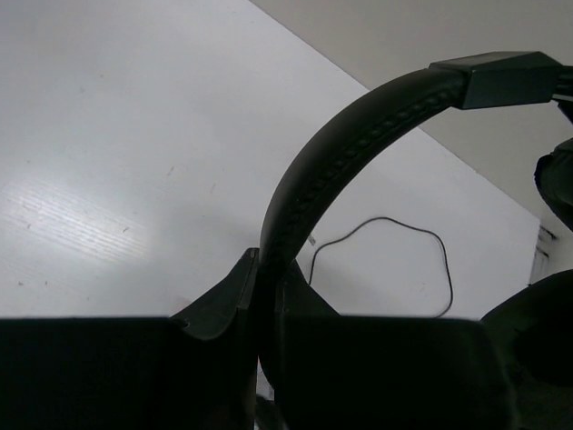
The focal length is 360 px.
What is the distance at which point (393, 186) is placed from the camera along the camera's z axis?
0.67m

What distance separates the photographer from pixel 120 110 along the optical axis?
1.606ft

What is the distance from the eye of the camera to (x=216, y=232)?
1.724ft

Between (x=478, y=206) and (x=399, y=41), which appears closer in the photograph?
(x=399, y=41)

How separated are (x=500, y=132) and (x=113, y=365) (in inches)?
29.42

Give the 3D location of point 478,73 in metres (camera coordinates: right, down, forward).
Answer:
(0.051, -0.038, 0.094)

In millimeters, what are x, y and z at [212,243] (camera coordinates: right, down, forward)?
(-108, 41, 522)

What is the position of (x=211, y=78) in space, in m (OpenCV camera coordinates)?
(-0.116, -0.210, 0.550)

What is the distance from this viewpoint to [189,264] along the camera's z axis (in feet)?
1.65

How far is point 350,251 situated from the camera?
0.62m

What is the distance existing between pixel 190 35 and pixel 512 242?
0.78 meters

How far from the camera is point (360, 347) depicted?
3.2 centimetres

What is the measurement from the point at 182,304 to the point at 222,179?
18.9cm

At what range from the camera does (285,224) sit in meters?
0.10

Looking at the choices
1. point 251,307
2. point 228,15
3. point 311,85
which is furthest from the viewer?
point 311,85

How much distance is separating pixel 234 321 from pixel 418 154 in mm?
705

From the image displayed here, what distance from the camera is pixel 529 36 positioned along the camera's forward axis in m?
0.47

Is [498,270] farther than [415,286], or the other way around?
[498,270]

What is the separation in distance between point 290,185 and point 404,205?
0.62 meters

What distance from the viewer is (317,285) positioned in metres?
0.58

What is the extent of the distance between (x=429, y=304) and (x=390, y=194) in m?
0.22

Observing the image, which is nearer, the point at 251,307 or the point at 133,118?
the point at 251,307

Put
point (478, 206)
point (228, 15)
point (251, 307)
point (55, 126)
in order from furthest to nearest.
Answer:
point (478, 206) > point (228, 15) > point (55, 126) > point (251, 307)
